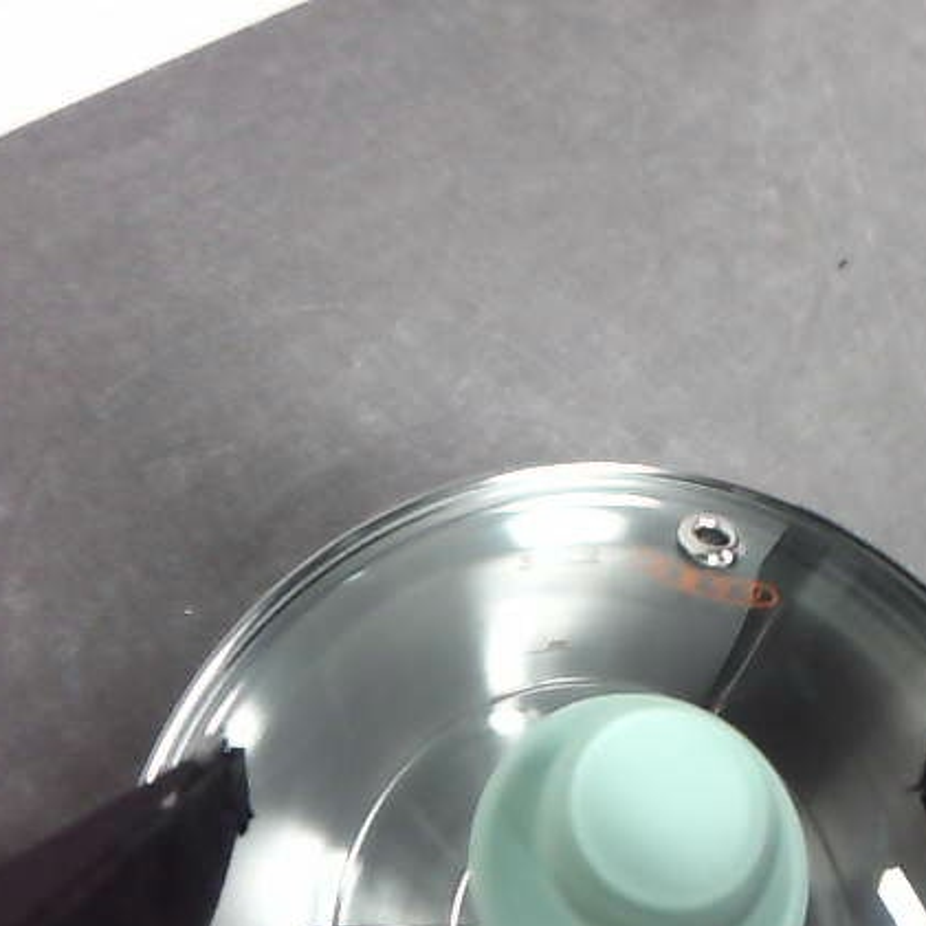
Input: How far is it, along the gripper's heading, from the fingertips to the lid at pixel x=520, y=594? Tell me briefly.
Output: 8.5cm ahead.
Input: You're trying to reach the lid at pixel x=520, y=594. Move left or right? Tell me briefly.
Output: From what I can see, left.
